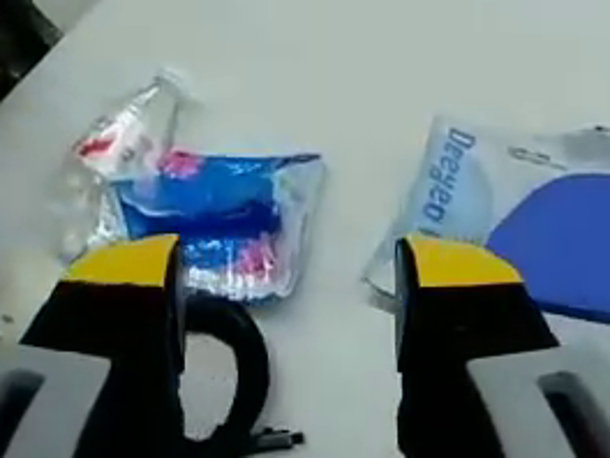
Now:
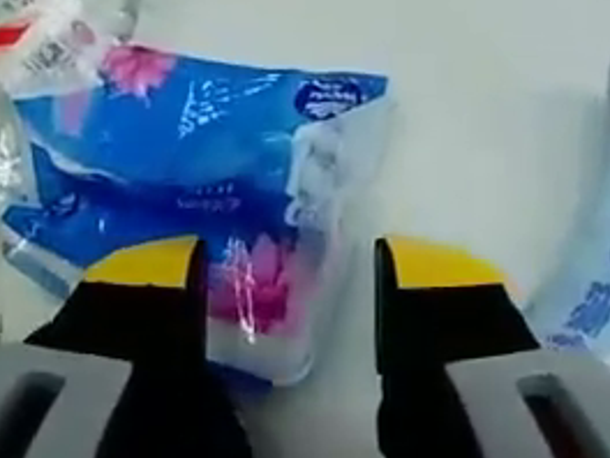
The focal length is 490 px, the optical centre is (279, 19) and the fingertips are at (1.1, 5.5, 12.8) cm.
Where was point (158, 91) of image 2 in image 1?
[194, 176]
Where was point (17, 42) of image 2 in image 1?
[109, 148]
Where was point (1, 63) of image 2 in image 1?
[99, 160]
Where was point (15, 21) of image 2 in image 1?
[103, 136]
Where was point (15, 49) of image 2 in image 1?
[108, 152]
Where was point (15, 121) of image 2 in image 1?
[109, 193]
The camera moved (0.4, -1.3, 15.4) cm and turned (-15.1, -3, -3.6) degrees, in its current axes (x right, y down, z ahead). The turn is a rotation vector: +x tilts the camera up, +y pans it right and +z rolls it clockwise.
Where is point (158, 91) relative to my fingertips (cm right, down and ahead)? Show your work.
Same point in image 1: (194, 176)
Lens distortion: too large to triangulate
Estimated depth ~ 19.3 cm
Right of the camera = (x - centre x) * depth / focal length = (158 - 279) * 19.3 / 490 = -4.8 cm
Down from the camera = (y - centre y) * depth / focal length = (91 - 19) * 19.3 / 490 = 2.8 cm
Offset = (right, down, depth) - fingertips = (-4.8, 2.8, 19.3) - (1.1, 5.5, 12.8) = (-5.9, -2.7, 6.5) cm
Between the fingers? no
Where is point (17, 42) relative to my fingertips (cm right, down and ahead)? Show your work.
Same point in image 1: (109, 148)
Lens distortion: large, but it mostly cancels out here
Corrected for the turn = (109, 148) rotated by (15.1, 3, 3.6) degrees = (139, 6)
Disparity in x = 139 - 17 = 122 px
Pixels from centre = 139 - 279 = -140 px
Depth = (focal length * move right - pixels from centre * move ahead) / disparity = (490 * 0.4 - (-140) * 15.4) / 122 = (196 - (-2156)) / 122 = 2352 / 122 = 19.3 cm
Right of the camera ~ -11.5 cm
Down from the camera ~ 1.0 cm
Offset = (right, down, depth) - fingertips = (-11.5, 1.0, 19.3) - (1.1, 5.5, 12.8) = (-12.6, -4.5, 6.5) cm
Between the fingers? no
